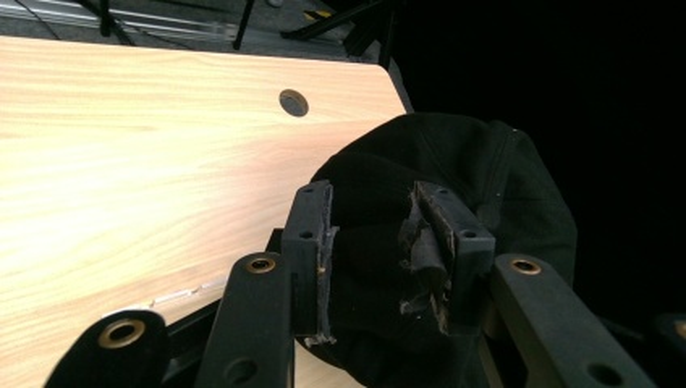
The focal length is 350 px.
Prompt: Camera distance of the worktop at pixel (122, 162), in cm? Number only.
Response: 37.6

